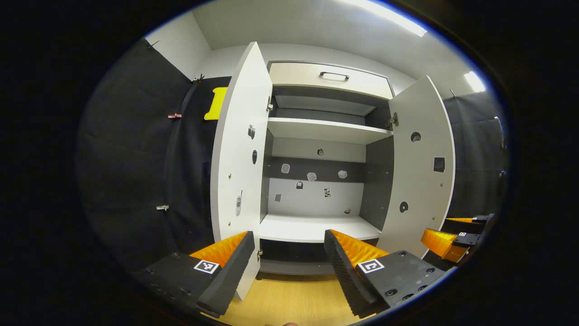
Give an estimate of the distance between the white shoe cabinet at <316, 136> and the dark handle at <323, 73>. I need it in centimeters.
29.0 cm
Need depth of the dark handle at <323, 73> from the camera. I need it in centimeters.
38.0 cm
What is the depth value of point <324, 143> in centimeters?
65.9 cm
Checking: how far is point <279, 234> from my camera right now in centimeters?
42.9 cm
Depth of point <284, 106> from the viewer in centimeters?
61.9 cm
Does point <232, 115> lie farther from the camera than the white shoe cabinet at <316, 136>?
no
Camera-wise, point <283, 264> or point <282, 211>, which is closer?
point <283, 264>
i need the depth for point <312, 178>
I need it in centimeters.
65.1 cm
